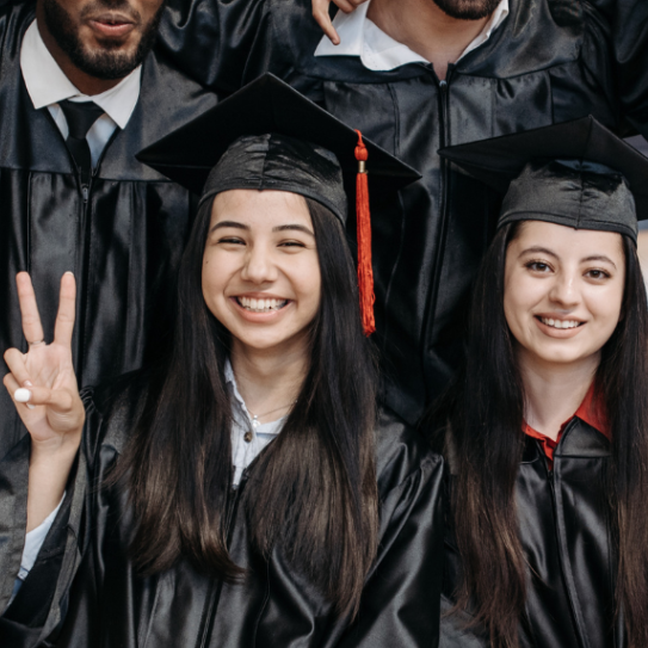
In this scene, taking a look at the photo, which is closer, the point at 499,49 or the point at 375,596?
the point at 375,596

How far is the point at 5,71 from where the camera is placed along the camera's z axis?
7.69 ft

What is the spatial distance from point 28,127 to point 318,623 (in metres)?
1.00

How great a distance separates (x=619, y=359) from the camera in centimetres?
212

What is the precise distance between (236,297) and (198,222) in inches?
5.7

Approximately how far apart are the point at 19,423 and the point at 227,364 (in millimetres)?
437

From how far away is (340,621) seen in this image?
1.96 metres

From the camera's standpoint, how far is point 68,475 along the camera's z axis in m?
2.02

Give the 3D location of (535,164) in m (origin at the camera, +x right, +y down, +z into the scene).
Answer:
(0.34, -0.26, 2.15)

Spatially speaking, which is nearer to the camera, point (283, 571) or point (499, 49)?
point (283, 571)

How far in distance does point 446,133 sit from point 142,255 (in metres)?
0.59

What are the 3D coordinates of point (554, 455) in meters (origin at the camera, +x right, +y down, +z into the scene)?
(0.37, 0.21, 2.11)

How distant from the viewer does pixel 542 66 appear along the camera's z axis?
247 cm

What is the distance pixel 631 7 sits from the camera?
255 cm

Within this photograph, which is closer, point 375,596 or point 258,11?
point 375,596

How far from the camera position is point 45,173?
2.33m

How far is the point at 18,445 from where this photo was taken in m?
2.03

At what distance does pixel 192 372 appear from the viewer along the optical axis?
2.06 m

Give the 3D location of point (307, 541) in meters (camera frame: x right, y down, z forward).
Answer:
(-0.02, 0.32, 1.97)

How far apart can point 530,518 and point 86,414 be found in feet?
2.35

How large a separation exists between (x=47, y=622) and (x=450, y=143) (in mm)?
1099
